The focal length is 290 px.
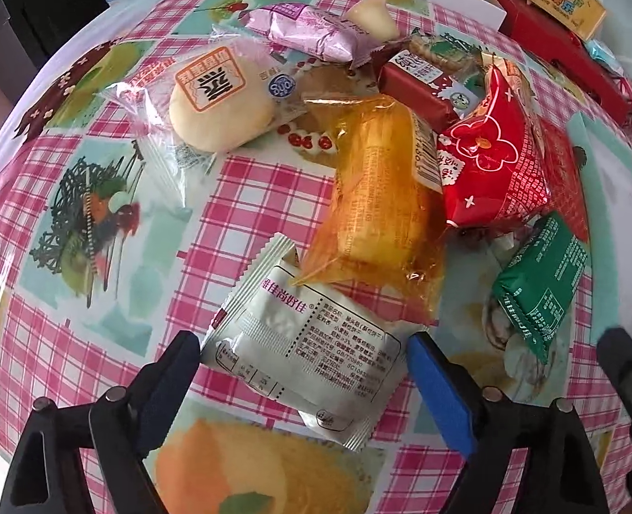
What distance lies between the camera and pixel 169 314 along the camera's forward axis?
0.121 meters

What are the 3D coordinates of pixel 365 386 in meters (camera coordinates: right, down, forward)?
(0.019, 0.049, 0.101)

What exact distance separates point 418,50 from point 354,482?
0.273 metres

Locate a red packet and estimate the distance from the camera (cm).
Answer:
(491, 160), 9.6 cm

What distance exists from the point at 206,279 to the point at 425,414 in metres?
0.122

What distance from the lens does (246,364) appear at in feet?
0.307

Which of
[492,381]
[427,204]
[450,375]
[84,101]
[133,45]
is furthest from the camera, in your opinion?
[133,45]

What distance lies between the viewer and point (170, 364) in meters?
0.079

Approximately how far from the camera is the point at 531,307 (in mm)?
113

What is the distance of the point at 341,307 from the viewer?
0.103m

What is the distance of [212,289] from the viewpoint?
12.6 centimetres

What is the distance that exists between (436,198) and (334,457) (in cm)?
11.8

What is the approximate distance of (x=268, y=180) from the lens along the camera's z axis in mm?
143

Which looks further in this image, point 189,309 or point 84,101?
point 84,101

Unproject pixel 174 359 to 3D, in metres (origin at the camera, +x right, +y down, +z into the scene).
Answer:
(-0.046, 0.034, 0.082)

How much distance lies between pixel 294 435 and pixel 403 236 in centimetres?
9.5

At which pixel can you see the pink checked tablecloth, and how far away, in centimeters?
(251, 197), 14.0 centimeters

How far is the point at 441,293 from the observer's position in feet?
0.442

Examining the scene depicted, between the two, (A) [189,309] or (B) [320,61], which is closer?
(A) [189,309]

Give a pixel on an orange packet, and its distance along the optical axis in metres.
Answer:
[377, 197], 0.097 metres

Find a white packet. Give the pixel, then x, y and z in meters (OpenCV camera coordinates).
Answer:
(303, 333), at (-0.004, 0.027, 0.098)
